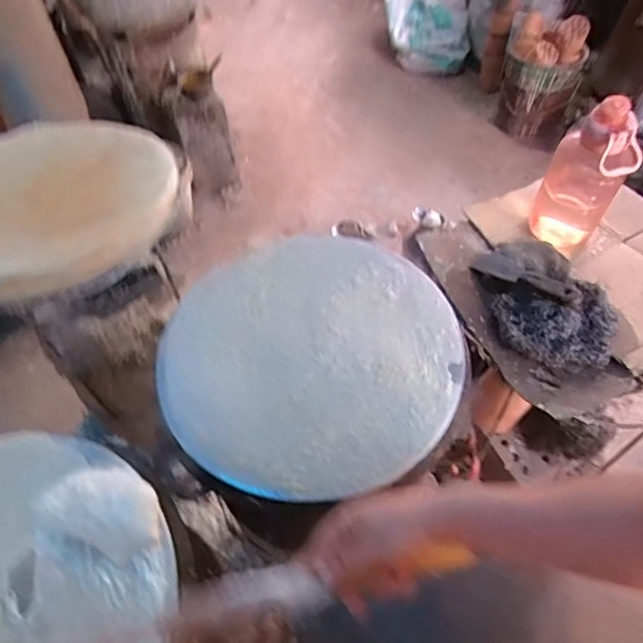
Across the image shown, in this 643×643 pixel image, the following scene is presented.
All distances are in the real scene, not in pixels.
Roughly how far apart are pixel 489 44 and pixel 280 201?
52.12 inches

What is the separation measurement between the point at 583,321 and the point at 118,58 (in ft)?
6.627

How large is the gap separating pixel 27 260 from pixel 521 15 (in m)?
2.507

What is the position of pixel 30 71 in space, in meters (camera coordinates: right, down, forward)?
(-0.814, -0.699, 1.438)

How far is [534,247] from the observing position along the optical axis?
0.841m

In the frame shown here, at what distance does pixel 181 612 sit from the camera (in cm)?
44.3

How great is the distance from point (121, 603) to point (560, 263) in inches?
29.45

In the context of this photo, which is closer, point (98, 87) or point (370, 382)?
point (370, 382)

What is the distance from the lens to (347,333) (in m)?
0.642

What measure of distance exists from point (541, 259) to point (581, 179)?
0.455ft

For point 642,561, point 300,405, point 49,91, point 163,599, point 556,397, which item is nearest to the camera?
point 642,561

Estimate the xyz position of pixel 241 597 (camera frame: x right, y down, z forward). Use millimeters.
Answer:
(-69, 238, 444)

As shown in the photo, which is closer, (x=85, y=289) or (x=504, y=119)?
(x=85, y=289)

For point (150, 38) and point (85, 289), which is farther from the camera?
point (150, 38)

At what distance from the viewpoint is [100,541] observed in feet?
1.587

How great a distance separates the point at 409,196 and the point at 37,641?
1876 millimetres

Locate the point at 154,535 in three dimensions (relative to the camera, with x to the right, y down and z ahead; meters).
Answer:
(-0.157, 0.202, 0.486)

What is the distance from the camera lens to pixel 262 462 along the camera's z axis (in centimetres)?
56.0

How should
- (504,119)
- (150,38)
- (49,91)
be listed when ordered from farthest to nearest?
(504,119), (150,38), (49,91)

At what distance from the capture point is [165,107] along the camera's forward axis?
2021mm

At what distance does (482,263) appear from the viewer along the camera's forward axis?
84.9 centimetres

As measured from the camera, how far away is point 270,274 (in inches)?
28.30

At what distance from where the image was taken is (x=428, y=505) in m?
0.435
